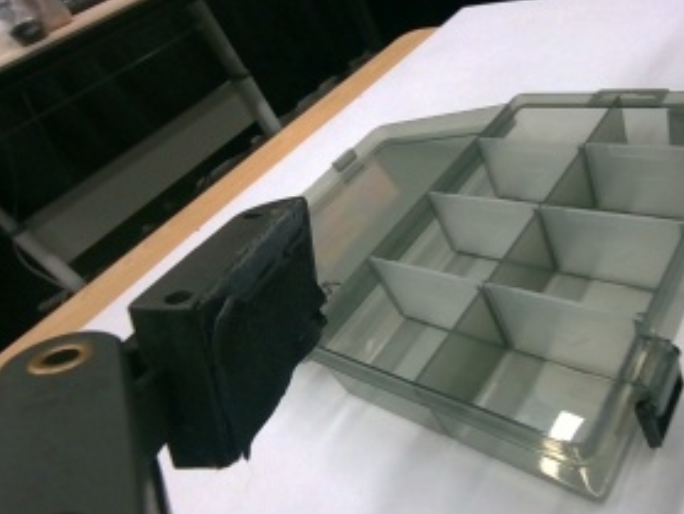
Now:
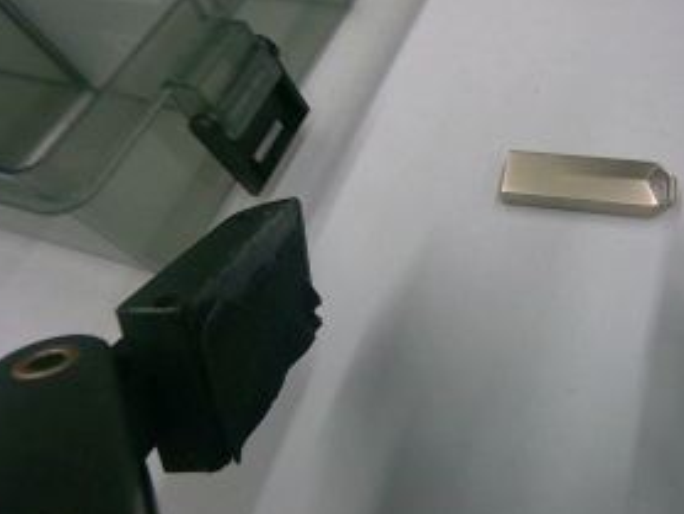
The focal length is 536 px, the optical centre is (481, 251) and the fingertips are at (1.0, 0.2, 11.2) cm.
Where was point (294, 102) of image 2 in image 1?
[680, 383]
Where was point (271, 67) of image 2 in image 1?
[677, 365]
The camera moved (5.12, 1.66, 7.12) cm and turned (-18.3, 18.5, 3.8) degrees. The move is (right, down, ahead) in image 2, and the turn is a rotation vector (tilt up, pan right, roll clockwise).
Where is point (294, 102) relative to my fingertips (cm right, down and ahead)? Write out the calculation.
In image 1: (680, 383)
Lens distortion: small
With the camera's turn undone = (680, 383) rotated by (18.3, -18.5, -3.8) degrees = (497, 198)
Parallax in x = 497 − 294 = 203 px
Pixels from centre = 497 − 481 = 16 px
Depth = (focal length × move right − pixels from centre × move ahead) / parallax = (536 × 5.12 − 16 × 7.12) / 203 = (2744.32 − 113.92) / 203 = 2630.4 / 203 = 13.0 cm
Right of the camera = (x − centre x) × depth / focal length = (294 − 481) × 13.0 / 536 = -4.5 cm
Down from the camera = (y − centre y) × depth / focal length = (102 − 251) × 13.0 / 536 = -3.6 cm
Offset = (right, down, depth) − fingertips = (-4.5, -3.6, 13.0) − (1.0, 0.2, 11.2) = (-5.5, -3.8, 1.8) cm
Between the fingers? no
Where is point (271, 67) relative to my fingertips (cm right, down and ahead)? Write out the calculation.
In image 1: (677, 365)
Lens distortion: small
With the camera's turn undone = (677, 365) rotated by (18.3, -18.5, -3.8) degrees = (494, 182)
Parallax in x = 494 − 271 = 223 px
Pixels from centre = 494 − 481 = 13 px
Depth = (focal length × move right − pixels from centre × move ahead) / parallax = (536 × 5.12 − 13 × 7.12) / 223 = (2744.32 − 92.56) / 223 = 2651.76 / 223 = 11.9 cm
Right of the camera = (x − centre x) × depth / focal length = (271 − 481) × 11.9 / 536 = -4.7 cm
Down from the camera = (y − centre y) × depth / focal length = (67 − 251) × 11.9 / 536 = -4.1 cm
Offset = (right, down, depth) − fingertips = (-4.7, -4.1, 11.9) − (1.0, 0.2, 11.2) = (-5.7, -4.3, 0.7) cm
Between the fingers? no
